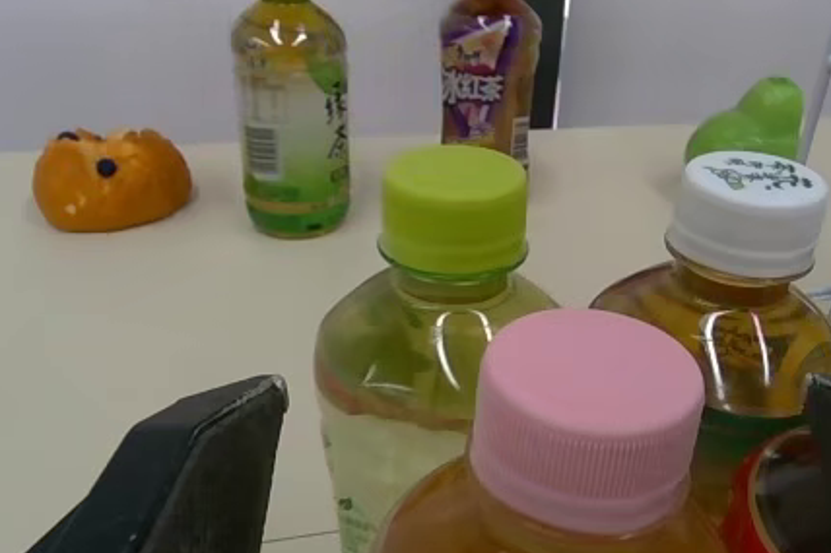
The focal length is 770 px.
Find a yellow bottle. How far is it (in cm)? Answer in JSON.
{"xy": [748, 214], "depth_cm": 14.7}
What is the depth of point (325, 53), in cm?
40.8
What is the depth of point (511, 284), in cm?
16.1
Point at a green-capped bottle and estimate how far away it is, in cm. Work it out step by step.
Pixel: (288, 43)
Edge pixels: (236, 94), (347, 87)
Size in the image = sqrt((347 - 236)^2 + (94 - 87)^2) = 111 px
Real size: about 5.9 cm
Depth = focal length * real size / size in the image = 770 * 5.9 / 111 = 40.9 cm
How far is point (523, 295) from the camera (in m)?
0.16
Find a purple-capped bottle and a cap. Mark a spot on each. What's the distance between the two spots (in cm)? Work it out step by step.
Purple-capped bottle: pixel (490, 30), depth: about 43.8 cm
Cap: pixel (589, 398), depth: about 9.3 cm
Gap in the image plane: about 17.9 cm
Depth gap = 43.8 - 9.3 = 34.5 cm
Distance = sqrt(gap in the image plane^2 + depth gap^2) = sqrt(17.9^2 + 34.5^2) = 38.9 cm
